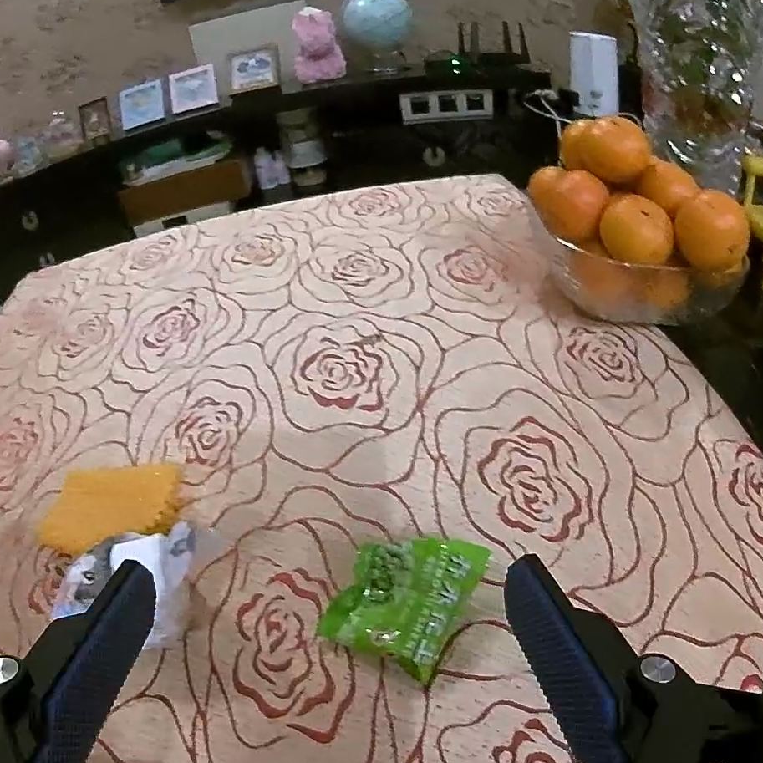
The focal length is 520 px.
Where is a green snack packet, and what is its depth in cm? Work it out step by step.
Position in the image: (406, 593)
Edges: (373, 653), (430, 538)
Span in pixels = sqrt((430 - 373)^2 + (653 - 538)^2) = 128 px
Real span ≈ 5.2 cm
Depth = focal length * real span / span in pixels = 520 * 5.2 / 128 = 21.1 cm
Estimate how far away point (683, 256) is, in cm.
24.7
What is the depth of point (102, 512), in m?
0.255
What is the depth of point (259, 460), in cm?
29.2
